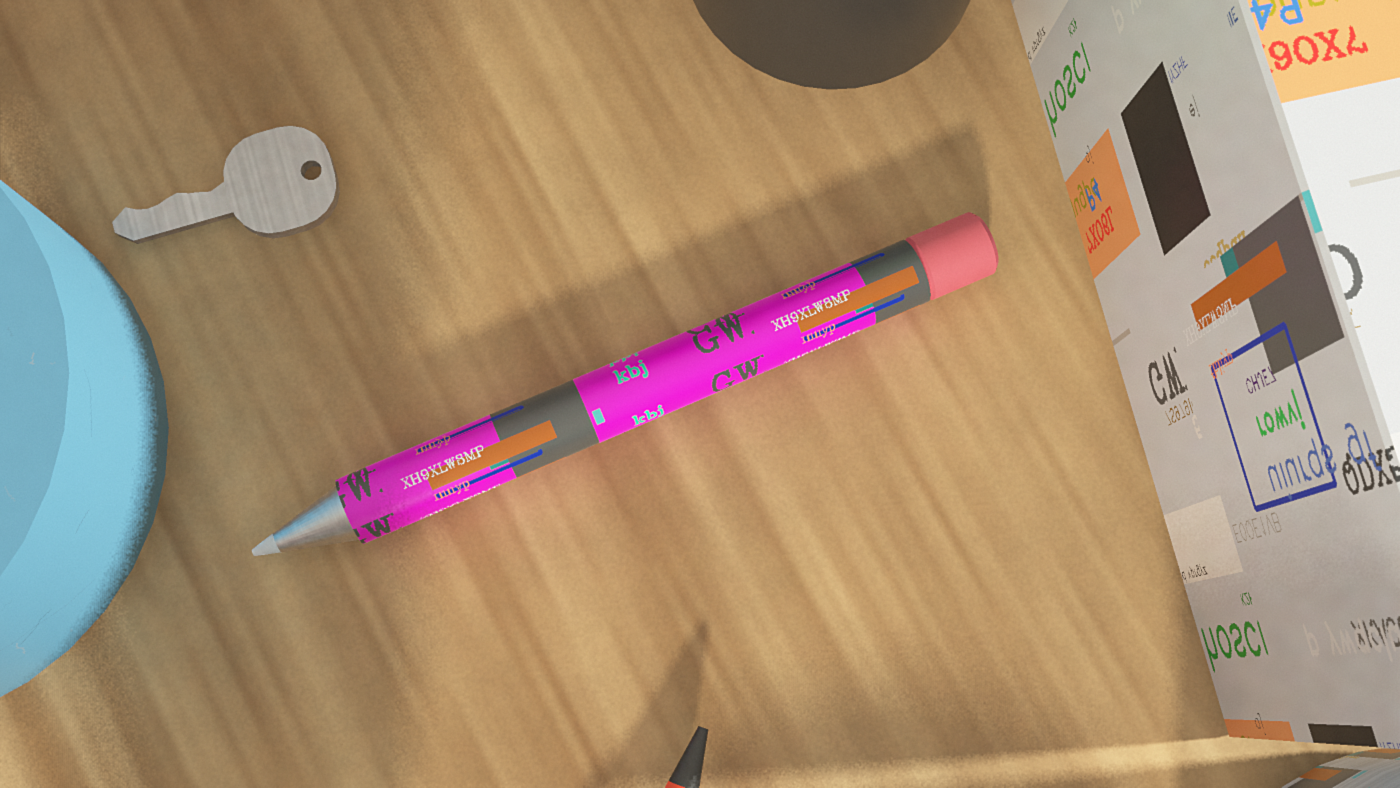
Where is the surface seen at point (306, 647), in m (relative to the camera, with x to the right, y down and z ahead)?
(-0.071, 0.046, 0.271)

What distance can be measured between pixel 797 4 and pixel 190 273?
12.5cm

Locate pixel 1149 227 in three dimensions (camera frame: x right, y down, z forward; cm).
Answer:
(7.7, -2.8, 25.6)

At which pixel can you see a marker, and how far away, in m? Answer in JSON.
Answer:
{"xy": [642, 386], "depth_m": 0.270}

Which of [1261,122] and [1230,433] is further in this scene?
[1230,433]

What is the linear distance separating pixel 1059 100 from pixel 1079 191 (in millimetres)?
18

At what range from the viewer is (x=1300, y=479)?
0.725 ft

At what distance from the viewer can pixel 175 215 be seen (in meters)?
0.28

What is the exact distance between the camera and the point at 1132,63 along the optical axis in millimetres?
247

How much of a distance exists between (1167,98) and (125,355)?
18.0cm

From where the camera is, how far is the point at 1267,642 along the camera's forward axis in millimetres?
246

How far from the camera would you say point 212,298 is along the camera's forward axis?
28.4 centimetres

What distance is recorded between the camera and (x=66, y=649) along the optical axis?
269 millimetres

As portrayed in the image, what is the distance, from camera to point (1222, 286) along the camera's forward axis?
0.23 m

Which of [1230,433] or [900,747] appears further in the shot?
[900,747]

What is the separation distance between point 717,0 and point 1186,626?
146 millimetres

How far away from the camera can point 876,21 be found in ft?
0.87

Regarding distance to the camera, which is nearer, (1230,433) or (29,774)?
(1230,433)
